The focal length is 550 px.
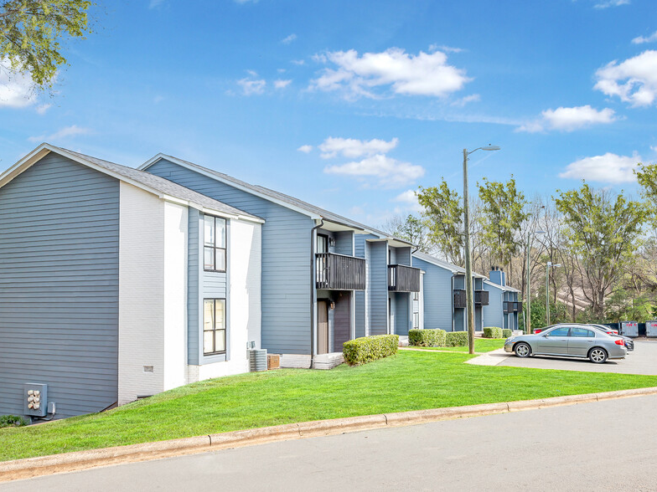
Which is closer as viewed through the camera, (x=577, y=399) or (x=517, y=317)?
(x=577, y=399)

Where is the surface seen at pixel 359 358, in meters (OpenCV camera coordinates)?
(1.08, 3.87, 18.81)

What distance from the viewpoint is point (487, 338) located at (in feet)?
134

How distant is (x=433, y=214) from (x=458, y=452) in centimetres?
5583

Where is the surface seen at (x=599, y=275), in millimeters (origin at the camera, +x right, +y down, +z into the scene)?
(26154, 2871, 52438)

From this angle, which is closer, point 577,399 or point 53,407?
point 577,399

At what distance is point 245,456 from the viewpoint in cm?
779

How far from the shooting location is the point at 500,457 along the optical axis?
7492 mm

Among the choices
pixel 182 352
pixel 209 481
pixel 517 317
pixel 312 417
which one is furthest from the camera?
pixel 517 317

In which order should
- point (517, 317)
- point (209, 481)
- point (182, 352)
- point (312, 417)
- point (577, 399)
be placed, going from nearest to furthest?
point (209, 481)
point (312, 417)
point (577, 399)
point (182, 352)
point (517, 317)

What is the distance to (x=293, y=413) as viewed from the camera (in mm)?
10083

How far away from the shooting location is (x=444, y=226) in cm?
6194

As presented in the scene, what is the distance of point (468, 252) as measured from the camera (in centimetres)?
2227

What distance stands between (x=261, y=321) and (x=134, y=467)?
13181mm

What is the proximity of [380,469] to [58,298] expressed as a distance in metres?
14.2

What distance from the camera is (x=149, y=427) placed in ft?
31.4

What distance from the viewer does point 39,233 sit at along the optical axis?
1818cm

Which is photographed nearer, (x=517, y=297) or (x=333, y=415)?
(x=333, y=415)

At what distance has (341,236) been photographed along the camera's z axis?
23666 millimetres

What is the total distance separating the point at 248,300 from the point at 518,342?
36.0 ft

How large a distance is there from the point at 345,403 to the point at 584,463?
16.0ft

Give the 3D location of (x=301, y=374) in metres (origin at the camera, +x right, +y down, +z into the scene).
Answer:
(-0.84, 3.96, 16.89)

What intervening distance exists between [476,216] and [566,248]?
1056 centimetres
